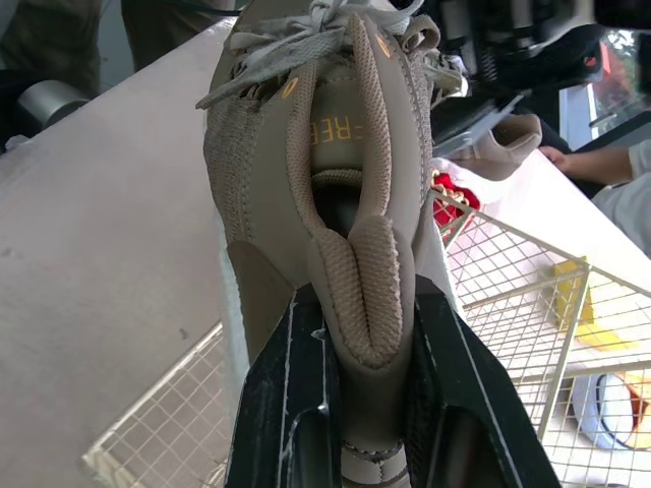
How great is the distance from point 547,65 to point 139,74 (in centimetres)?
32.8

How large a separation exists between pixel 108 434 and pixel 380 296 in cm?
25.8

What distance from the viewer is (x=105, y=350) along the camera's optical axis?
266 millimetres

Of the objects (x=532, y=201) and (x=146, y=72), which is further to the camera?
(x=532, y=201)

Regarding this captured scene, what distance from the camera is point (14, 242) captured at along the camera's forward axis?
0.267 metres

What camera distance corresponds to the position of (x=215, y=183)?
0.427 ft

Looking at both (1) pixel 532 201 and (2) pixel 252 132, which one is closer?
(2) pixel 252 132

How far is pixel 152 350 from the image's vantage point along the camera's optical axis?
0.278 m

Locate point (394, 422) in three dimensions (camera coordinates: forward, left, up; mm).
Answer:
(71, -12, -32)

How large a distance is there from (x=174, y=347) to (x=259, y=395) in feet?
0.828

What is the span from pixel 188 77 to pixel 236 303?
0.332 metres

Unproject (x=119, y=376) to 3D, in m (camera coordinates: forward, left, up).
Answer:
(0.264, 0.136, -0.088)

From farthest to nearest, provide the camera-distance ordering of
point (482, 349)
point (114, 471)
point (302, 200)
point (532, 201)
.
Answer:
1. point (532, 201)
2. point (114, 471)
3. point (302, 200)
4. point (482, 349)

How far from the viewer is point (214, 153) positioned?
0.430ft

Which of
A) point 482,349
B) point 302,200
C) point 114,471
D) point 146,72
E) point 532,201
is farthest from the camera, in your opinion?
point 532,201

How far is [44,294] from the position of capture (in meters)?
0.263

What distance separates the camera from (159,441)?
0.259 metres

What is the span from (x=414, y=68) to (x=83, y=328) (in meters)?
0.263

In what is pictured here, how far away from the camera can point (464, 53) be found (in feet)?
0.665

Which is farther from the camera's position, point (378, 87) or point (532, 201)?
point (532, 201)

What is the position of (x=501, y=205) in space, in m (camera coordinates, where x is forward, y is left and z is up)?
(0.508, -0.227, 0.050)

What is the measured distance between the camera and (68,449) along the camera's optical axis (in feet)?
0.781

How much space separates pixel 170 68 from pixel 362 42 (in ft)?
1.087
